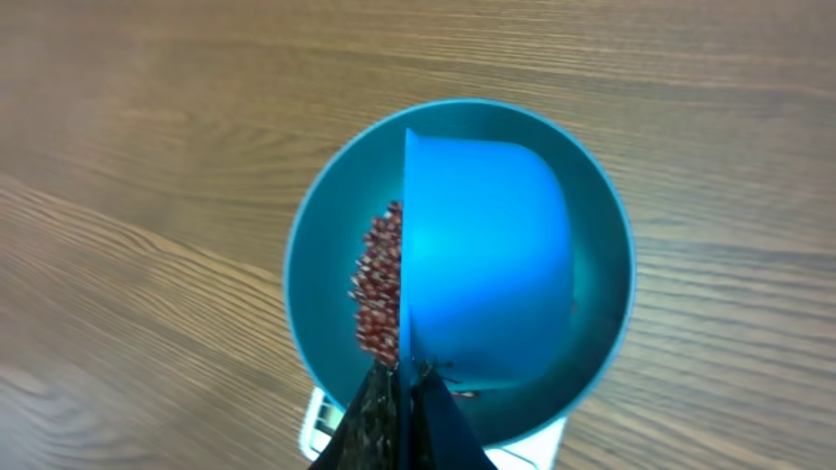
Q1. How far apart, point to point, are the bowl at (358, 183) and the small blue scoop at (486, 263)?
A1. About 0.157m

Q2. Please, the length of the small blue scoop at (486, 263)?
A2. About 0.071m

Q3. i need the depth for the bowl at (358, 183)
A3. About 0.248m

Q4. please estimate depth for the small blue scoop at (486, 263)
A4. About 0.104m

